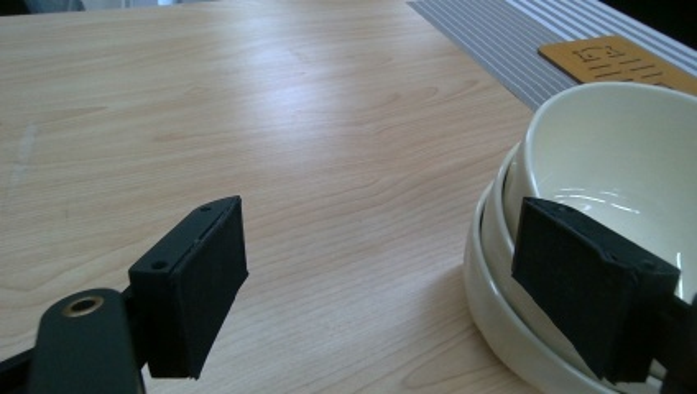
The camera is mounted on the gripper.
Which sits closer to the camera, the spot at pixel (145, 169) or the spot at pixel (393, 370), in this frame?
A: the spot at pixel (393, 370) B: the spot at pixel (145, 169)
A

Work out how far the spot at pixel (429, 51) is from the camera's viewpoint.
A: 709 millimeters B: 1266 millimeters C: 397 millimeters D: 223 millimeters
C

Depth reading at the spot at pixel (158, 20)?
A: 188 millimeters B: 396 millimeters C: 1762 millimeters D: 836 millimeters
B

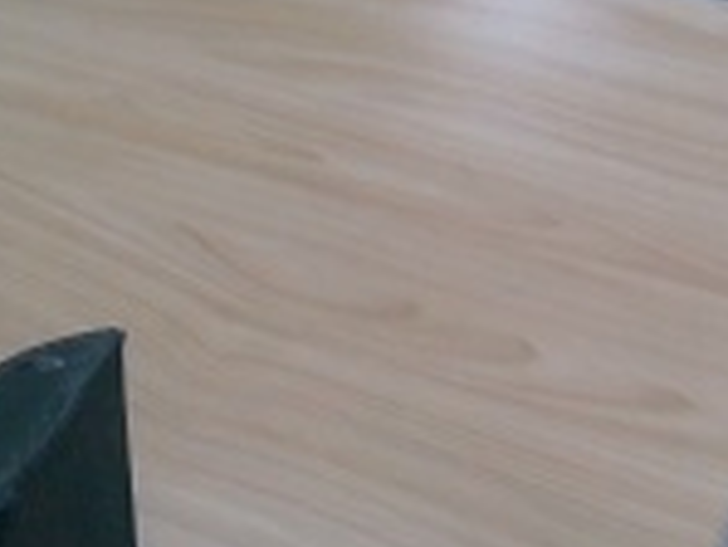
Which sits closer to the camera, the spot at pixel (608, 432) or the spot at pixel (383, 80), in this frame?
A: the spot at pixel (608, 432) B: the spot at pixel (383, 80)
A

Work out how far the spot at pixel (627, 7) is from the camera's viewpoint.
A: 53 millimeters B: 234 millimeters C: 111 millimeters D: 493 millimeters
D

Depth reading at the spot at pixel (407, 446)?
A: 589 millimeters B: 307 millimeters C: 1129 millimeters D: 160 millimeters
B

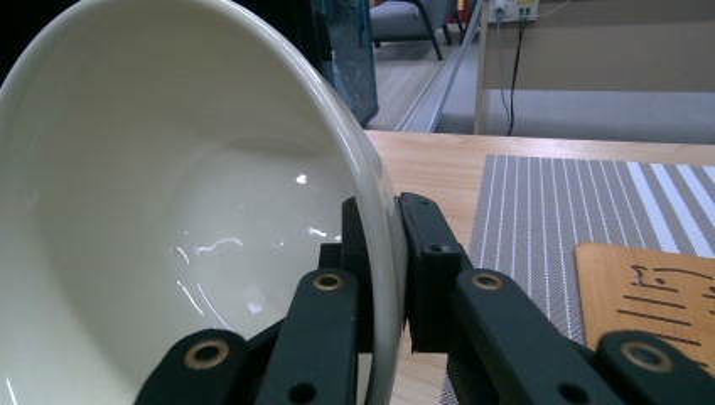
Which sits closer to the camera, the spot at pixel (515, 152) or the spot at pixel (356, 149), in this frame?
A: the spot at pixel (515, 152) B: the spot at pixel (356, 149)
B

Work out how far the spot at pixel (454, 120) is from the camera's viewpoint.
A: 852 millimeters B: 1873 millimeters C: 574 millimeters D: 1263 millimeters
B

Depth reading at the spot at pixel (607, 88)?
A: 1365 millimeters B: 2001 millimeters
A

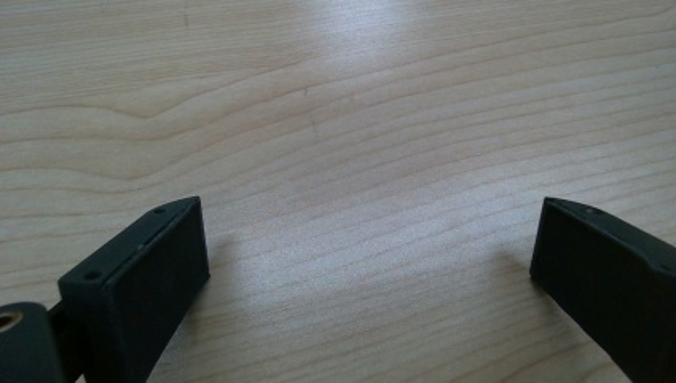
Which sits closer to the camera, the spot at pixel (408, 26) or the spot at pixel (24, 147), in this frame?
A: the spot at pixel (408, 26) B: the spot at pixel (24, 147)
B

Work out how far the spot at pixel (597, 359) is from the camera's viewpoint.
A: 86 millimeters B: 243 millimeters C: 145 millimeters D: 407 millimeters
A

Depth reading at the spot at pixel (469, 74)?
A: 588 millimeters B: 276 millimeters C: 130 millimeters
C

